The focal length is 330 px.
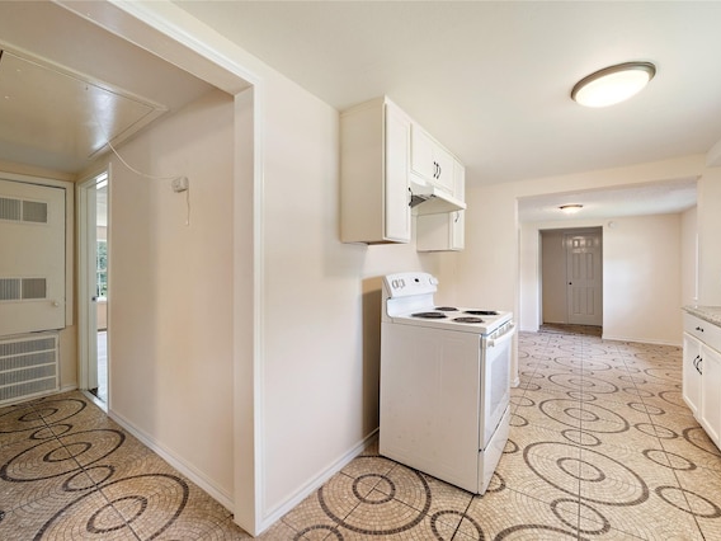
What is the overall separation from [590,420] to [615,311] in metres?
3.86

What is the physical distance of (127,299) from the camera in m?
2.44

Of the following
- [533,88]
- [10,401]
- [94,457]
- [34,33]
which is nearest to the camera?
[34,33]

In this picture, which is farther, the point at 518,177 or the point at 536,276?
the point at 536,276

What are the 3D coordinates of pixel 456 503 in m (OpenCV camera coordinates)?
(0.51, 1.24, 1.74)

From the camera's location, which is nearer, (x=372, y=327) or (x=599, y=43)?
(x=599, y=43)

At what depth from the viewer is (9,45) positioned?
1406 millimetres

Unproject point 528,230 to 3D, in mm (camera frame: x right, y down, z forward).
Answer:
(3299, -784, 6409)

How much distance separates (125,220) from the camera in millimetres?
2454

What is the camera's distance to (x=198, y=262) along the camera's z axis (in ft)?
6.13

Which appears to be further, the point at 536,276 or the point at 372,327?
the point at 536,276

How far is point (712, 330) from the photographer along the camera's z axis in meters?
2.19

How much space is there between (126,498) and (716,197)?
4591 mm

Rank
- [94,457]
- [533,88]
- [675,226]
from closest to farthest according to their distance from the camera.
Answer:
[533,88] < [94,457] < [675,226]

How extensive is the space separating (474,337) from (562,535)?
3.18 ft

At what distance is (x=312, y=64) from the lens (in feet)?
5.09

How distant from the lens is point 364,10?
1212 millimetres

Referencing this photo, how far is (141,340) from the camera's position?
2.33 m

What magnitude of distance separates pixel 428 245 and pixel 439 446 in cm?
167

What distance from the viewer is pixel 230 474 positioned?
1.74m

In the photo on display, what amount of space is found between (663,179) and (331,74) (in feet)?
9.78

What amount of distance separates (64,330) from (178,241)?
2.48m

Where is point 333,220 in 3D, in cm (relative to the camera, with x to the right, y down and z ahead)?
(-16, -30, 196)
